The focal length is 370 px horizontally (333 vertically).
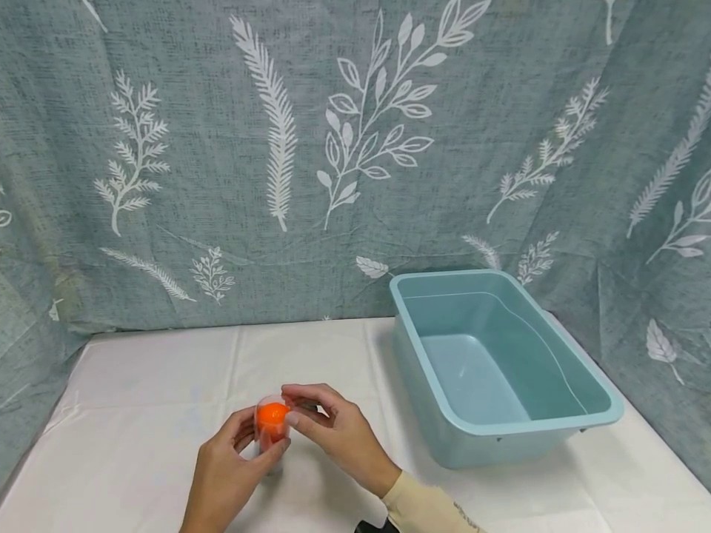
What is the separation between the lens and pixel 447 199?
63.4 cm

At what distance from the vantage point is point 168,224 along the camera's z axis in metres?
0.563

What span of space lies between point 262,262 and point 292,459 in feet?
1.145

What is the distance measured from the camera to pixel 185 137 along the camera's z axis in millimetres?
482

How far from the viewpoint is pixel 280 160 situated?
0.524 metres

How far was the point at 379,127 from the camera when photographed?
0.542 m

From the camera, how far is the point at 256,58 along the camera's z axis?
435 millimetres

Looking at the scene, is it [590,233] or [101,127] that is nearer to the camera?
[101,127]

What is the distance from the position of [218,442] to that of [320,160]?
431mm

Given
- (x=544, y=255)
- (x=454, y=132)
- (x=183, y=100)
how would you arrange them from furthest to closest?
(x=544, y=255), (x=454, y=132), (x=183, y=100)

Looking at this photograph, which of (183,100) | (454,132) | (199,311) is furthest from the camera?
(199,311)

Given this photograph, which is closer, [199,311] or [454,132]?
[454,132]

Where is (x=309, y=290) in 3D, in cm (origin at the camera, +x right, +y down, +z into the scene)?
(-9.0, 5.2, 71.6)

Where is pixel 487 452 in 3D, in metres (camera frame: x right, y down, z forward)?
(0.196, 0.308, 0.566)

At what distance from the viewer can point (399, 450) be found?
574 millimetres

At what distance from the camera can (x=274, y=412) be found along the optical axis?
443 millimetres

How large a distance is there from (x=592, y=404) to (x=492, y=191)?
1.225ft

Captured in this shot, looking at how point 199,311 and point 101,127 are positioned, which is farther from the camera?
point 199,311

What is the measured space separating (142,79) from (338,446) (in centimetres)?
53.9

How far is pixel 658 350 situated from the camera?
0.633 metres

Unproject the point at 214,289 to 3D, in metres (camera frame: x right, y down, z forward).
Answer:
(-0.264, 0.047, 0.664)

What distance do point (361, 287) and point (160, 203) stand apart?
40.4 centimetres

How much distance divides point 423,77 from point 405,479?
0.552 m
